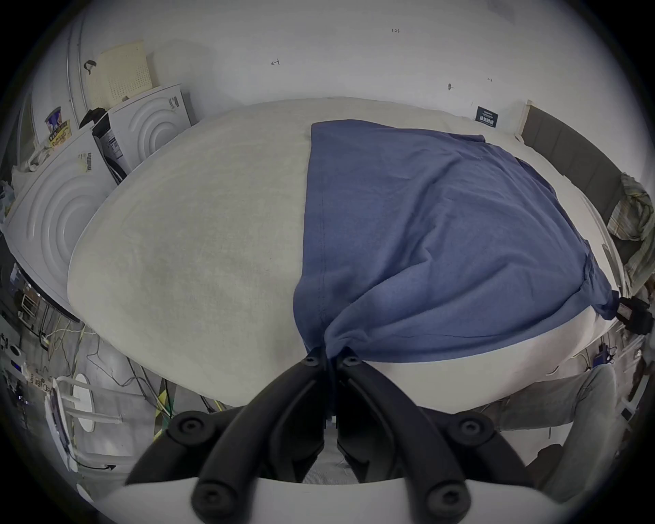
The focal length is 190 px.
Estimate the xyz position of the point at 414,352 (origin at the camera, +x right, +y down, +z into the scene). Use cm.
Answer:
(6.6, 6.8, 12.9)

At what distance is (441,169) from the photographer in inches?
10.11

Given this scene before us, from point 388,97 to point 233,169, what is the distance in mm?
1031

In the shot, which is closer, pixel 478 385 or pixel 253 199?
pixel 478 385

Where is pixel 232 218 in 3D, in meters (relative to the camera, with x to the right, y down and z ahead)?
(-0.113, -0.052, 0.209)

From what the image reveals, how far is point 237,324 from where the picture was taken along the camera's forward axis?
5.60 inches

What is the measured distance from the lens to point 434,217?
0.195 metres

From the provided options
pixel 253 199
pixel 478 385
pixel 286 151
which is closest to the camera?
pixel 478 385

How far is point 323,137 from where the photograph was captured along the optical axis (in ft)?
1.066

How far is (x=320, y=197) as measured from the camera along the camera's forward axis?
0.223 metres

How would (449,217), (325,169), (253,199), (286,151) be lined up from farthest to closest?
(286,151) → (325,169) → (253,199) → (449,217)

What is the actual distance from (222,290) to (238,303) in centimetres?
2.1

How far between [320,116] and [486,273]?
545 mm

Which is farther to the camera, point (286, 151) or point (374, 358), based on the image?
point (286, 151)

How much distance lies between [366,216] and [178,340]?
22.1 cm

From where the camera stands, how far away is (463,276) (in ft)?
0.508

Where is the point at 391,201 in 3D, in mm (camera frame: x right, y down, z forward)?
(74, -72, 211)

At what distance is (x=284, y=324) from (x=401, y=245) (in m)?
0.124

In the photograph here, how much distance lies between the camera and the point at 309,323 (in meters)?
0.140

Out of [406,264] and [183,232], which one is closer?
[406,264]

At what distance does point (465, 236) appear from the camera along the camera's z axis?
0.181 metres

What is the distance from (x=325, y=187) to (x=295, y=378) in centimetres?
21.6

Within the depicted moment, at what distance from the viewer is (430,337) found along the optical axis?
132 millimetres
